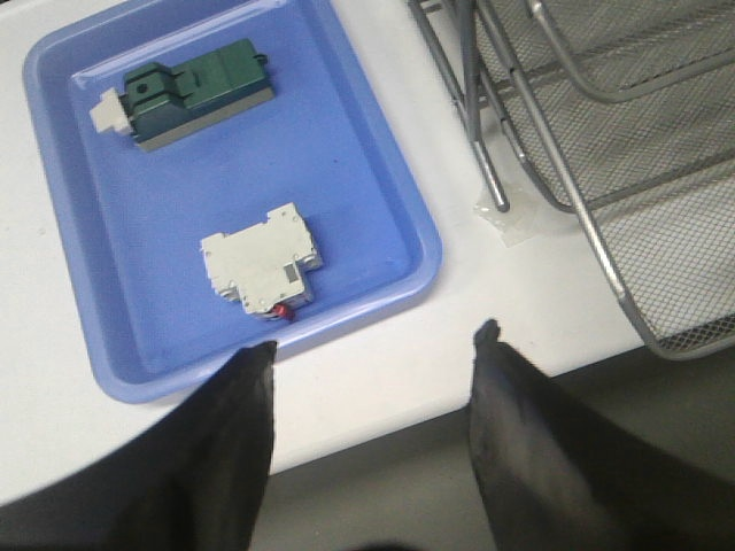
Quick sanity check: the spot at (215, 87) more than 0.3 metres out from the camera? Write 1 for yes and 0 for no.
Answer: 1
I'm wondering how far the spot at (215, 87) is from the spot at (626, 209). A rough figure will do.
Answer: 0.32 metres
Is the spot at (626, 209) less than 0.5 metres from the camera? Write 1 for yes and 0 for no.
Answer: 1
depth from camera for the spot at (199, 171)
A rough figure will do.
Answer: 0.45 metres
